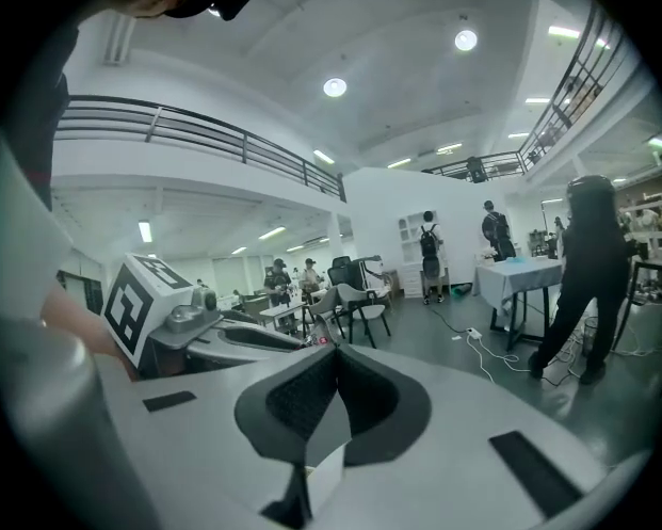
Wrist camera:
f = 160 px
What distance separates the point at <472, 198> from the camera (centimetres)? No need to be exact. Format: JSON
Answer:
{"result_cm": 313}
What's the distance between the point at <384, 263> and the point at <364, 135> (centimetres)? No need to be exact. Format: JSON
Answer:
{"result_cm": 566}
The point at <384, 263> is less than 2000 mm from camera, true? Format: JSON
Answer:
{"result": false}
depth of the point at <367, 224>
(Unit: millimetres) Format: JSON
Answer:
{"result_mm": 4660}
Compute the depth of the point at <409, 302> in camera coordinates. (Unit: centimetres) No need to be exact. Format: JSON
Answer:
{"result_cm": 339}
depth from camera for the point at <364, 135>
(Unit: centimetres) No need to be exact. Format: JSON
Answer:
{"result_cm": 569}
